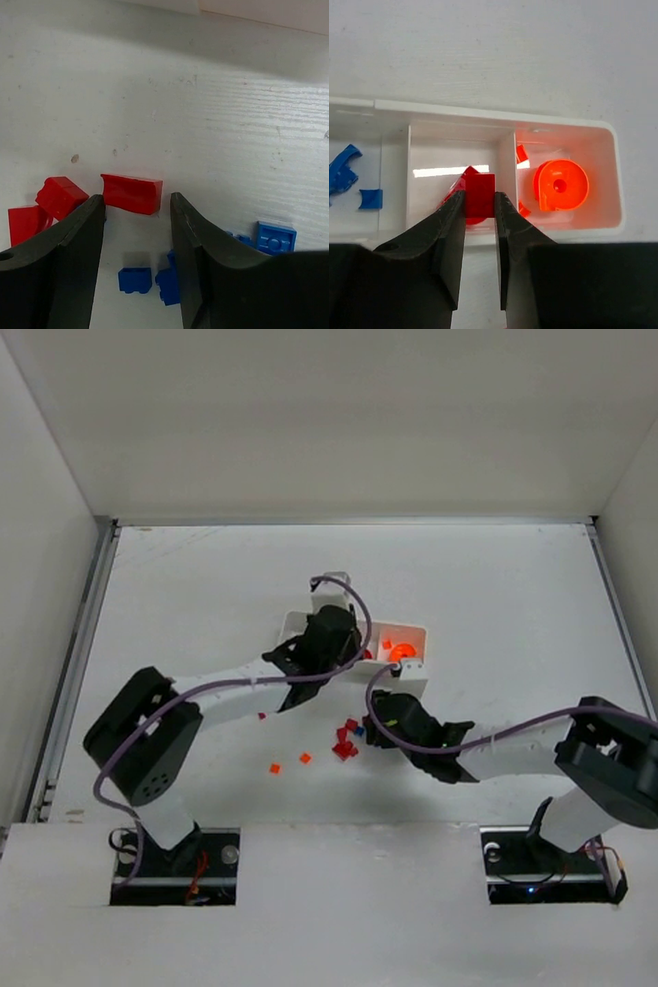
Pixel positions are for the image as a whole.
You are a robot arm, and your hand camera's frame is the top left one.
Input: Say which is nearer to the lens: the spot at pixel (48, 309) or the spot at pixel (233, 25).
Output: spot at pixel (48, 309)
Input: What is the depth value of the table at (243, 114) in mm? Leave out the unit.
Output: 147
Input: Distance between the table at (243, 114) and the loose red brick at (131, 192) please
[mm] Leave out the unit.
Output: 67
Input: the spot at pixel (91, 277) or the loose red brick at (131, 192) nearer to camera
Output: spot at pixel (91, 277)
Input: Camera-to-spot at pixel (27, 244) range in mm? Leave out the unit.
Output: 84
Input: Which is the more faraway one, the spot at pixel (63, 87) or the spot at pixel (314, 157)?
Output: spot at pixel (63, 87)
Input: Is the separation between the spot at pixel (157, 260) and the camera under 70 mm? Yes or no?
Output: no
